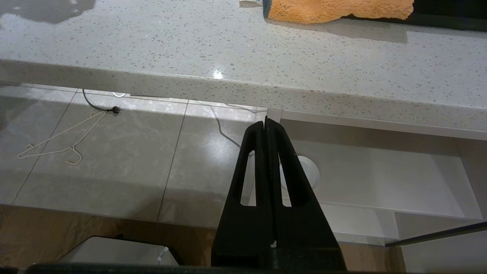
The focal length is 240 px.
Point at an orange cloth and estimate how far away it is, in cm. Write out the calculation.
Location: (305, 11)
Edge pixels: (264, 11), (412, 11)
Size in pixels = 412 - 264 = 148 px
Actual size ≈ 17.2 cm
Depth = focal length × actual size / size in pixels = 240 × 17.2 / 148 = 27.9 cm
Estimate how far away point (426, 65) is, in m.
0.28
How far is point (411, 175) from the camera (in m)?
0.59
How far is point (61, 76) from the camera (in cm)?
27.5
